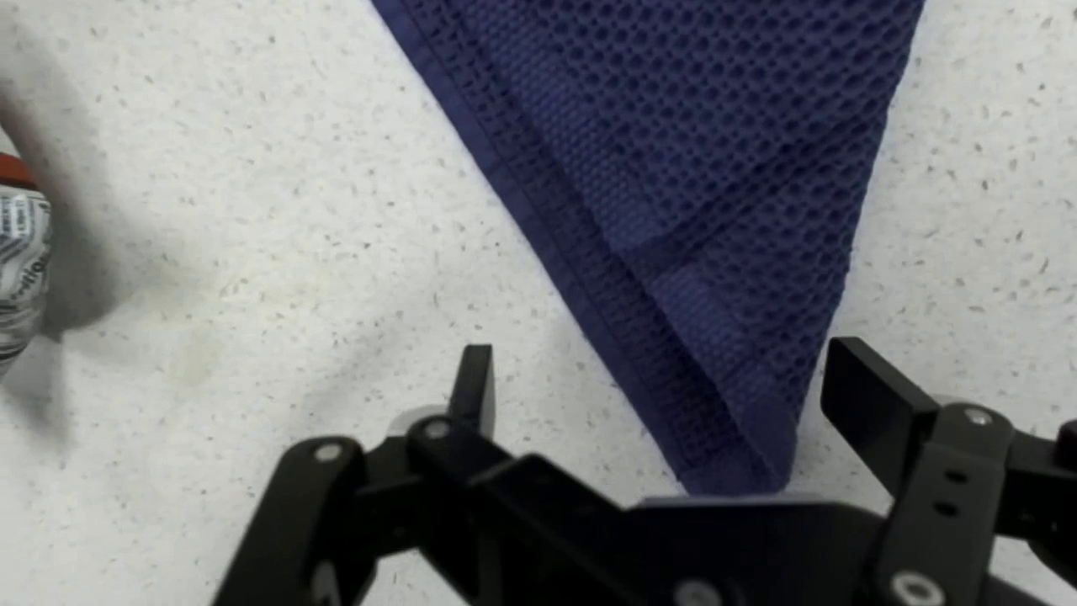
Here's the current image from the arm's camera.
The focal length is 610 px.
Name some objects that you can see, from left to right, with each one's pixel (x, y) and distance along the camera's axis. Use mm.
silver snack bag: [25, 215], 183 mm
blue cloth towel: [691, 178], 168 mm

